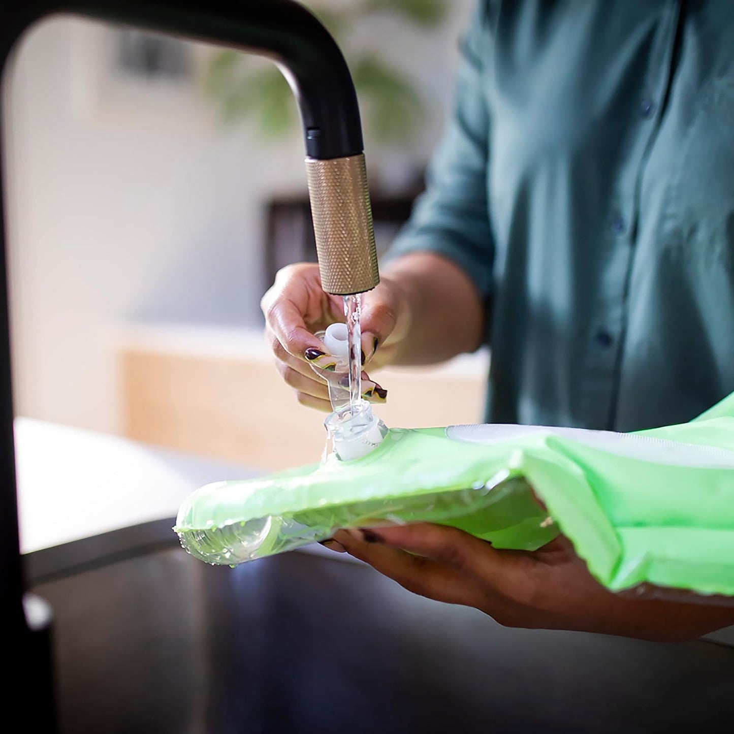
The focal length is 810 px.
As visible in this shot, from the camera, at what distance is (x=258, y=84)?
2078mm

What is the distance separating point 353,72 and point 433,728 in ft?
6.30

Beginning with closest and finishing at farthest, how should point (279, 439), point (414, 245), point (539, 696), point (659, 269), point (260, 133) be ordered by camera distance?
point (539, 696) < point (659, 269) < point (414, 245) < point (279, 439) < point (260, 133)

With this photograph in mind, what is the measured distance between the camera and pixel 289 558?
0.51 meters

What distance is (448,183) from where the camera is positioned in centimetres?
79

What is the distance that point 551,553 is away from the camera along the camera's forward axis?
0.28 meters

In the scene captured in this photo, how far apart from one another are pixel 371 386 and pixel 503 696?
0.20 m

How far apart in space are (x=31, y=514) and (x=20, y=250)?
1.38 meters

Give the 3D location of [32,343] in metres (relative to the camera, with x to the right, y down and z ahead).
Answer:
(-0.77, -0.05, 1.86)

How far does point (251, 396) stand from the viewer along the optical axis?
179 centimetres

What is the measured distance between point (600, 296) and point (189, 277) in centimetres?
174

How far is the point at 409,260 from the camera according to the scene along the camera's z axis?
745 mm

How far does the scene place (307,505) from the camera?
0.28 meters

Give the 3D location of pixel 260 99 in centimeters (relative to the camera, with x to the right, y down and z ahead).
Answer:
(-27, -69, 208)

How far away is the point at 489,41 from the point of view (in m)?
0.71

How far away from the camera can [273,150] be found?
2.34m

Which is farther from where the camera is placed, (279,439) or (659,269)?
(279,439)

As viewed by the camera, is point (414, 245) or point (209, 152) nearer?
point (414, 245)

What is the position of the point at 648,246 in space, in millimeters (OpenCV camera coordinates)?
(208, -89, 599)

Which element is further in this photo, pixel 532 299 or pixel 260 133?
pixel 260 133

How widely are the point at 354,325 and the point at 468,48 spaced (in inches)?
19.7

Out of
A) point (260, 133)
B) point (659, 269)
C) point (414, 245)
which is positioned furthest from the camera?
point (260, 133)

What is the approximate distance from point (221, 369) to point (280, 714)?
1376 mm
